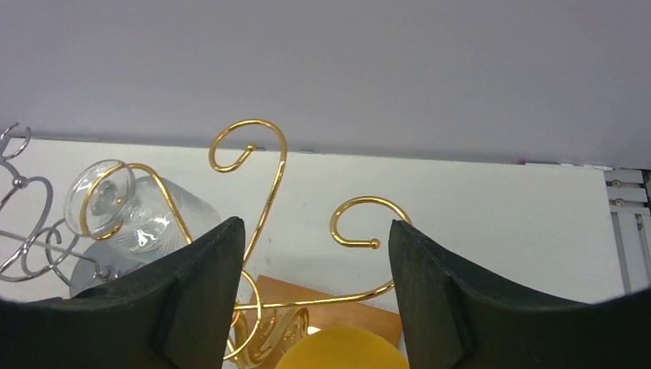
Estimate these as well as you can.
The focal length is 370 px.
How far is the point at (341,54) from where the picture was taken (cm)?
41.5 cm
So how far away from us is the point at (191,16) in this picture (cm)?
39.0 cm
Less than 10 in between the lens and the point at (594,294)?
No
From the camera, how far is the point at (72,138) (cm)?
73.4 cm
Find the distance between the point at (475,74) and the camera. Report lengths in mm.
416 mm
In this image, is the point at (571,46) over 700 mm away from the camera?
No
